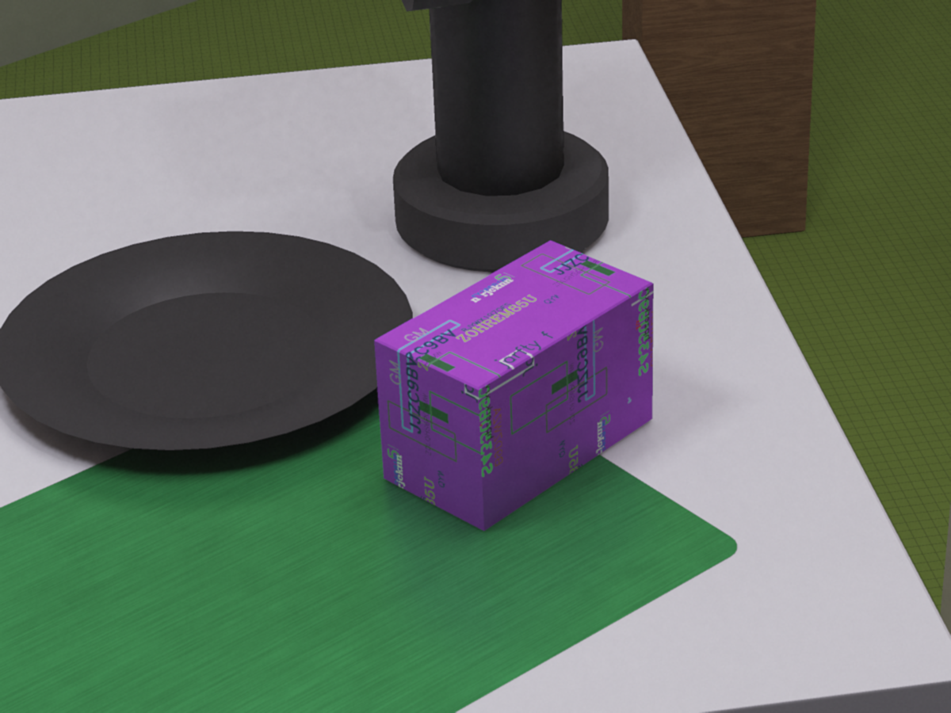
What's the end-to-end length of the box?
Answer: 0.14 m
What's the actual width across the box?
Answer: 0.10 m
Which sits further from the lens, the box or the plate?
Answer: The plate
